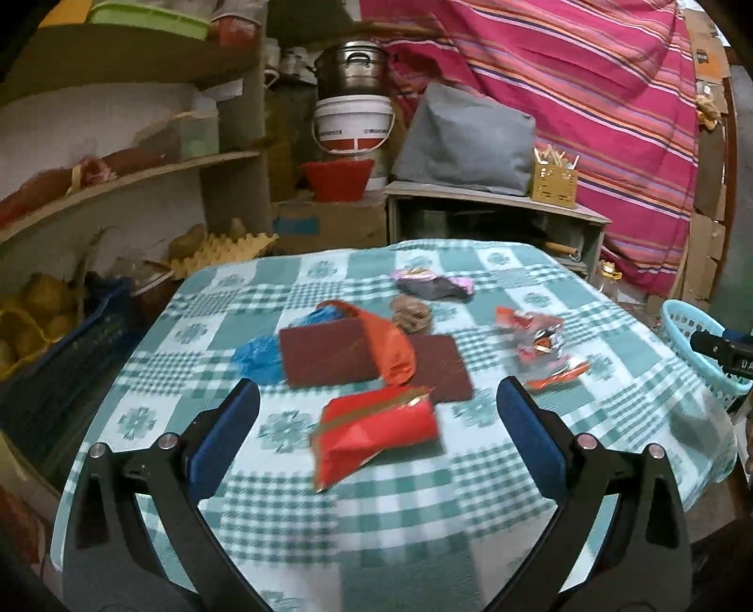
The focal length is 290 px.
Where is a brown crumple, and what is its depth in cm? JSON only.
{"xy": [412, 312], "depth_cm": 30.5}
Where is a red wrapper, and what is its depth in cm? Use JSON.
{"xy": [376, 435], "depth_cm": 16.5}
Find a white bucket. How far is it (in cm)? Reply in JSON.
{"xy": [353, 125], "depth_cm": 90.2}
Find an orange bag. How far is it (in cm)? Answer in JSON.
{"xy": [390, 346], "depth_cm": 25.4}
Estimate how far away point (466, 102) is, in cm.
77.9
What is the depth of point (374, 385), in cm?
25.5
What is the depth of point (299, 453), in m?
0.191
